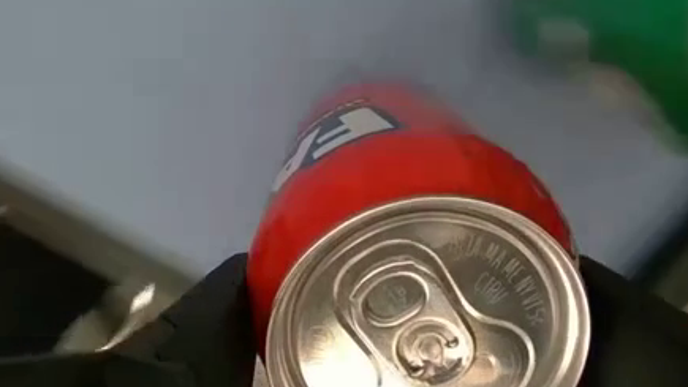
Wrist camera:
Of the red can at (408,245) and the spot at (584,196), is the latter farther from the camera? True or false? true
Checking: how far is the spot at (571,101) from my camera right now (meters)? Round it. 0.19 meters
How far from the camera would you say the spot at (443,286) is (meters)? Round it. 0.08 meters
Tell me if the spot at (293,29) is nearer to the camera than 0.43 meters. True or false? true
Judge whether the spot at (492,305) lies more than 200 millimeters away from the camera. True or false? false
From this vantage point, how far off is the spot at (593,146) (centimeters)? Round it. 20 centimeters
